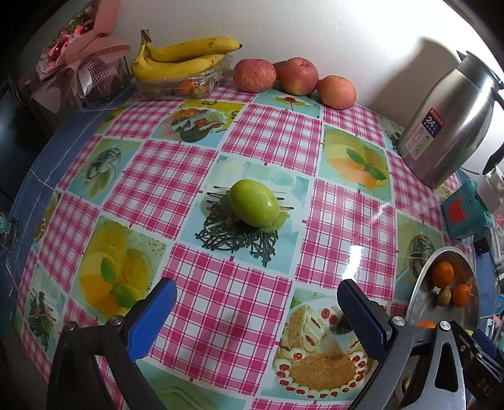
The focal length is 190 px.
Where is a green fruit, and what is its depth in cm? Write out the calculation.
Position in the image: (254, 202)
Edge pixels: (231, 187), (275, 219)
Size in pixels = sqrt((275 - 231)^2 + (219 - 187)^2) = 54 px
Actual size: about 5.0 cm
Depth = focal length * actual size / size in pixels = 190 * 5.0 / 54 = 17.6 cm
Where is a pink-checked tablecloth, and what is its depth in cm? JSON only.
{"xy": [274, 139], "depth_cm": 24.4}
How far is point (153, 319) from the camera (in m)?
0.077
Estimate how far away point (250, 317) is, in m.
0.161
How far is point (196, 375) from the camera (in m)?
0.132
